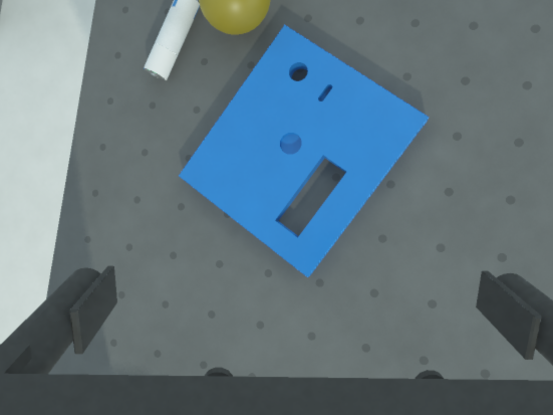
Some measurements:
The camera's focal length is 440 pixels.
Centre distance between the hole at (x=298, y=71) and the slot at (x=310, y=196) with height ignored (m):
0.099
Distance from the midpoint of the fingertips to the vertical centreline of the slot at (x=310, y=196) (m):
0.049
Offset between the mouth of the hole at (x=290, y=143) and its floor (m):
0.006
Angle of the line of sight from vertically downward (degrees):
12
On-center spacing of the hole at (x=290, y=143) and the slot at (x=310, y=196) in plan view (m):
0.044
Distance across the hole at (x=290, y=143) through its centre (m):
0.017
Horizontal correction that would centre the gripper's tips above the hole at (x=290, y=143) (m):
0.094
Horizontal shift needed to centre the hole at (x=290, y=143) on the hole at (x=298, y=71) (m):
0.057
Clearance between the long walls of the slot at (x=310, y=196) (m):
0.022
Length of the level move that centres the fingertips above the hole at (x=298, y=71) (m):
0.146
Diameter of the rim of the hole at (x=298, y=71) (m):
0.015
